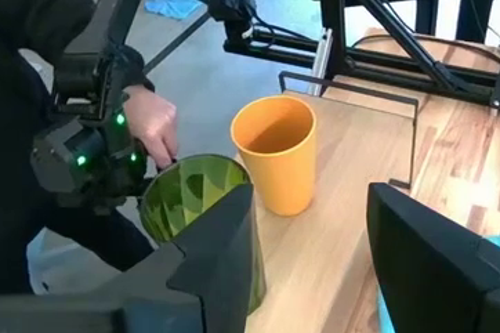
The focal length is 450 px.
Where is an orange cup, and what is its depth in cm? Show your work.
Pixel: (275, 123)
Opposite edges: (273, 97), (273, 212)
Size in the image = 212 - 97 = 115 px
True size ~ 12.9 cm
Depth = focal length * true size / size in the image = 450 * 12.9 / 115 = 50.5 cm
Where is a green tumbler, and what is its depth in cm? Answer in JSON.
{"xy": [192, 184], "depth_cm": 38.5}
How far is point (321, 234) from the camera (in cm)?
49.7
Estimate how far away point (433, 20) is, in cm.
112.2
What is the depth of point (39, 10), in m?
0.555
